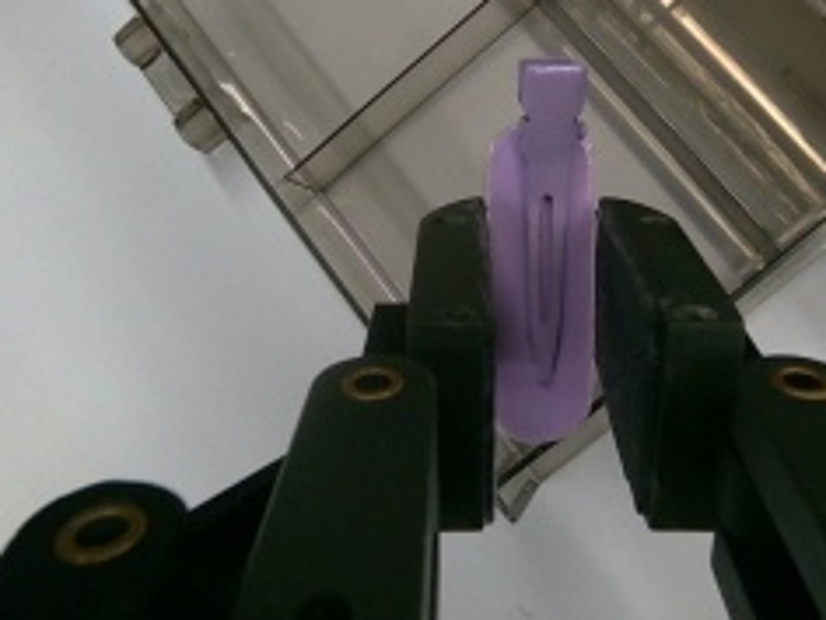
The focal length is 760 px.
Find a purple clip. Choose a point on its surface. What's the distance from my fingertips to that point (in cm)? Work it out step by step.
Where the fingertips would meet: pixel (541, 268), depth ≈ 11.2 cm
Purple clip: pixel (540, 208), depth ≈ 8.7 cm
Forward = object depth - fingertip depth = 8.7 - 11.2 = -2.5 cm
Right of the fingertips ≈ -0.2 cm
Down from the fingertips ≈ -0.8 cm
Straight-line distance = √(forward² + right² + down²) = √((-2.5)² + (-0.2)² + (-0.8)²) = 2.6 cm
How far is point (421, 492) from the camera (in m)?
0.057
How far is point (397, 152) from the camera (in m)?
0.168
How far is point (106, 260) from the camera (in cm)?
17.9
